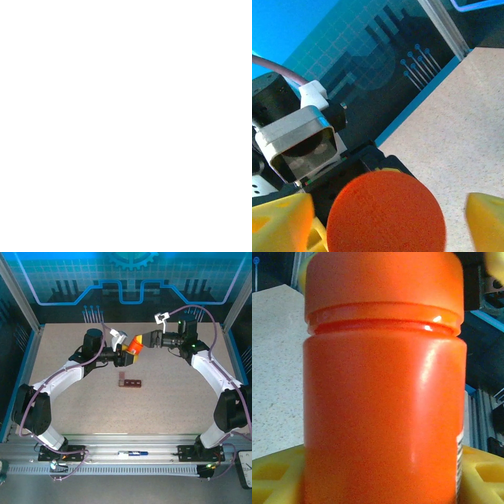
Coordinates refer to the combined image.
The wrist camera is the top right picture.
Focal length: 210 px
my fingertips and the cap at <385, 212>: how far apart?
0.2 in in a straight line.
